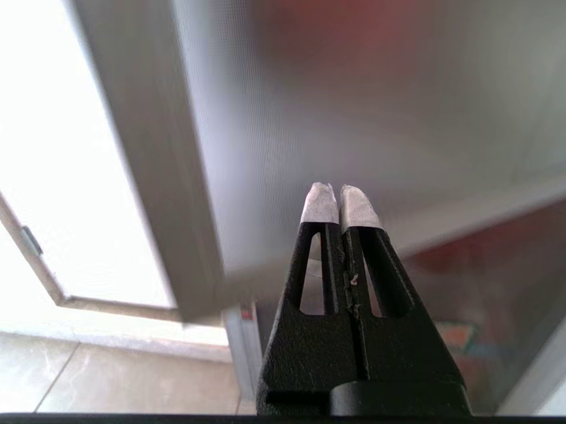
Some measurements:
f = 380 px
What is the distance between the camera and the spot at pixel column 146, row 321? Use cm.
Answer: 120.3 centimeters.
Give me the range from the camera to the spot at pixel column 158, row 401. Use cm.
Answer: Depth: 117.2 centimeters.
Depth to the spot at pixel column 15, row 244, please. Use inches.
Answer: I'd say 41.9 inches.
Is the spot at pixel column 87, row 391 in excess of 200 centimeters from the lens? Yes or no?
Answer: no
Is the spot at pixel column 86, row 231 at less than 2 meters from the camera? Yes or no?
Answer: yes
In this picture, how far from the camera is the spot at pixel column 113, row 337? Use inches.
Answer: 50.4 inches or so.
